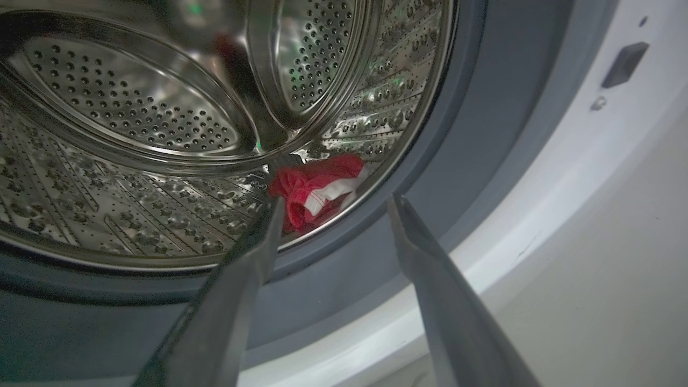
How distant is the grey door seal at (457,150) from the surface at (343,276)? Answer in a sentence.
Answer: I'd say 0.137 meters.
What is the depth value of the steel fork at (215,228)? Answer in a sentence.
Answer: I'd need a view that shows the steel fork, and this one doesn't.
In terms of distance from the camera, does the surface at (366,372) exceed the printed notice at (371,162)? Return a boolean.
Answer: The camera can't see the printed notice from here.
